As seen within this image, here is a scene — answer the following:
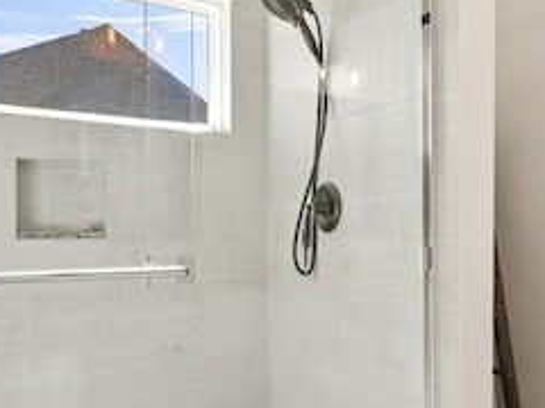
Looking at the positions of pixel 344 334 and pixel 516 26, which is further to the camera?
pixel 516 26

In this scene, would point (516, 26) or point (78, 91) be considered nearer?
point (78, 91)

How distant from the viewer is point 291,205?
6.56 feet

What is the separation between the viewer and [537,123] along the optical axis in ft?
8.40

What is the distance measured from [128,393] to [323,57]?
1.21 m

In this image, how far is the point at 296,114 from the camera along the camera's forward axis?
196 cm

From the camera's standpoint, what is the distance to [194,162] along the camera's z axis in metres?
1.79

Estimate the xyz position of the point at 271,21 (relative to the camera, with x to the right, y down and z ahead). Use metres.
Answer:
(0.01, -0.56, 1.90)

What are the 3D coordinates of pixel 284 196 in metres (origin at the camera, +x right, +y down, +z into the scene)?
(0.06, -0.02, 2.00)

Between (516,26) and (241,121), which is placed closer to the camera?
(241,121)

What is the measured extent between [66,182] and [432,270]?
42.9 inches

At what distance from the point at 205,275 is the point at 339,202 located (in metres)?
0.48

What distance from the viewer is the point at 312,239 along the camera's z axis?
78.6 inches

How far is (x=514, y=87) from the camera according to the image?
2687 mm

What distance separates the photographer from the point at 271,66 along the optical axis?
1.93 m

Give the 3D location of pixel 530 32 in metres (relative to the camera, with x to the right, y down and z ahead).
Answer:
(1.19, -0.78, 2.60)

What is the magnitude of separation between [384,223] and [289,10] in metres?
0.73

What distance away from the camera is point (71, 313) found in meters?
1.92

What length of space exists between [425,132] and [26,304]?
1289 millimetres

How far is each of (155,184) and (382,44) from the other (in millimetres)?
812

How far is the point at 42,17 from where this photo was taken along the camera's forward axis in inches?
72.2
